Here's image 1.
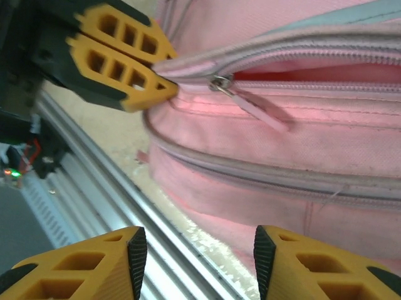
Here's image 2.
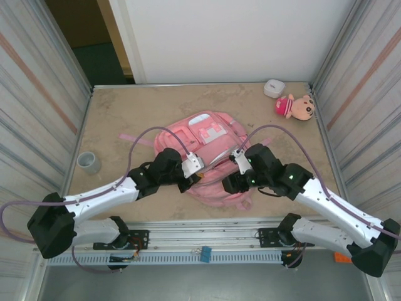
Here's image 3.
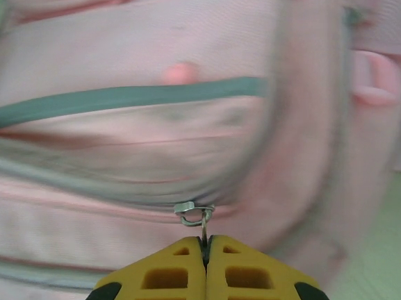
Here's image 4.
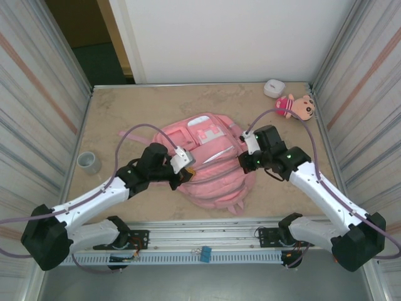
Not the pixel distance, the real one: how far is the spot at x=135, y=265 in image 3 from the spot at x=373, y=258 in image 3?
22.1 centimetres

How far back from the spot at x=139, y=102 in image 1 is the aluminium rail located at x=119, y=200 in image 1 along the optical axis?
18.2 centimetres

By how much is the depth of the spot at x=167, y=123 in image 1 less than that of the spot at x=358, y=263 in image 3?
5.8 centimetres

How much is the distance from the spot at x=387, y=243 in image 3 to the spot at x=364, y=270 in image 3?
2.8 centimetres

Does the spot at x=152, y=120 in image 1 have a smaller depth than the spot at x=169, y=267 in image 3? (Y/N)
N

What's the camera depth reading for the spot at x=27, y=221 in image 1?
39.3 centimetres

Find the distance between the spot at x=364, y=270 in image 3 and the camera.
21.6 centimetres

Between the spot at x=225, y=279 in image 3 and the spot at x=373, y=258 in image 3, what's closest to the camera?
the spot at x=225, y=279 in image 3

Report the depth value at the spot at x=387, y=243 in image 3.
21.5 centimetres

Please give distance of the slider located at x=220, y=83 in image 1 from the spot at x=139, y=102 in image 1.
5.1 centimetres

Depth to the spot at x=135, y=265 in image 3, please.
7.2 centimetres

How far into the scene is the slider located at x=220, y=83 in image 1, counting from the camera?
12.4 centimetres

